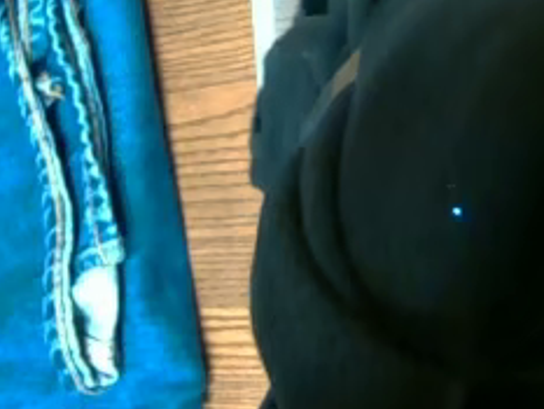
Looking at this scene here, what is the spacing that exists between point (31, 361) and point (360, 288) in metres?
0.40

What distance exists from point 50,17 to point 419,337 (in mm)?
376

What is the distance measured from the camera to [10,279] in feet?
1.50

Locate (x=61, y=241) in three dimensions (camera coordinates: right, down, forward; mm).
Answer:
(-109, 18, 418)

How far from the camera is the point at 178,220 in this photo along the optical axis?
1.460 ft

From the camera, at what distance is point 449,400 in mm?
76

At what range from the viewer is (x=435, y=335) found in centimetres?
7.6

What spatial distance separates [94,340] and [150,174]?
9.1 centimetres

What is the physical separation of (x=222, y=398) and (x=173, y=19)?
21.8 cm

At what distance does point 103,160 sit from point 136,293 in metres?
0.07

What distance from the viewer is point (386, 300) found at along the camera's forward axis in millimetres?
77

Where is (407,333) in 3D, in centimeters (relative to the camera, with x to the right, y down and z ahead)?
(1.4, 1.3, 7.7)

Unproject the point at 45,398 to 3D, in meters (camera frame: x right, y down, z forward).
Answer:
(-0.125, 0.107, 0.455)

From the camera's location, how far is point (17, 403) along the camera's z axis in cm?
46.5

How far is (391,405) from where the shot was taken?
7.5cm

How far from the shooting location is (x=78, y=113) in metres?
0.41

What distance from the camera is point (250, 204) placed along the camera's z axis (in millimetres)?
426
